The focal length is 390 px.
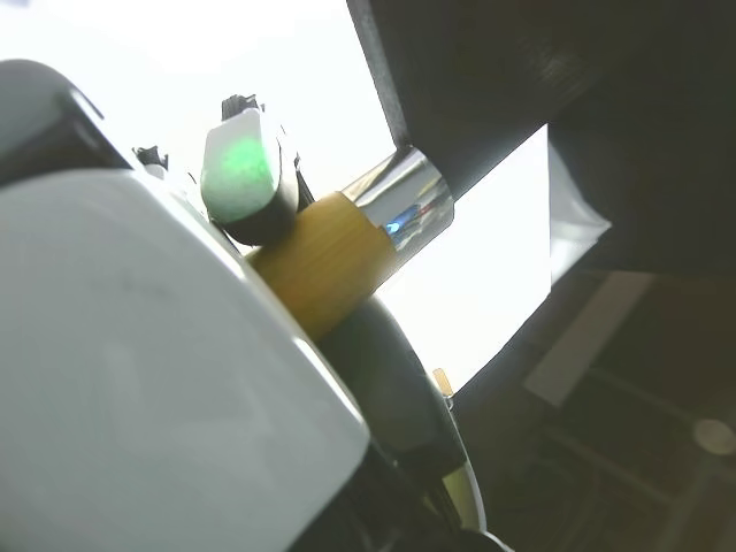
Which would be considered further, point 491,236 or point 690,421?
point 690,421

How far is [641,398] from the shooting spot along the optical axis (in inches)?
80.75

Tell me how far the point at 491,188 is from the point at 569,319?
1875mm

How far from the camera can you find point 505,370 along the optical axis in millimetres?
2119

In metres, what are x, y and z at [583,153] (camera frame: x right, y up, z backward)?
(0.305, 0.237, -0.568)

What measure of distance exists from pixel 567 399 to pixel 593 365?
0.800ft

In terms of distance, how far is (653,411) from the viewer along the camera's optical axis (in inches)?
79.34

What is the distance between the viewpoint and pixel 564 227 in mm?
629

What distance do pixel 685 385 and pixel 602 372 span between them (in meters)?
0.43

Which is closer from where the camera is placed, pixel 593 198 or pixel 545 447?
pixel 593 198

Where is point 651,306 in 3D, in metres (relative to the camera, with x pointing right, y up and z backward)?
(1.534, 0.017, -2.128)

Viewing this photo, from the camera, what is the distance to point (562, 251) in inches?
26.06

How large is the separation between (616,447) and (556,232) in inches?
75.13

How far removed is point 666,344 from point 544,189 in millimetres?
2061

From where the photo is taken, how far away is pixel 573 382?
2.10 m

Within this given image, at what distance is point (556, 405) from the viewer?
2.10 meters

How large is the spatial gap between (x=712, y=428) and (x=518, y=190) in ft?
7.19

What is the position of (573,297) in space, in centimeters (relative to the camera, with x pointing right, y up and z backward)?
(107.4, 6.8, -213.6)

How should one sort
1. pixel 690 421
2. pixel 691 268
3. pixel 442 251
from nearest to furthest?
1. pixel 442 251
2. pixel 691 268
3. pixel 690 421

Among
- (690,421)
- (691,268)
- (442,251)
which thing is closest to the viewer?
(442,251)

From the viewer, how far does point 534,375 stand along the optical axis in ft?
6.92

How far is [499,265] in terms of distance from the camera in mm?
582

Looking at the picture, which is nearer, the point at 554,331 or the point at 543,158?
the point at 543,158
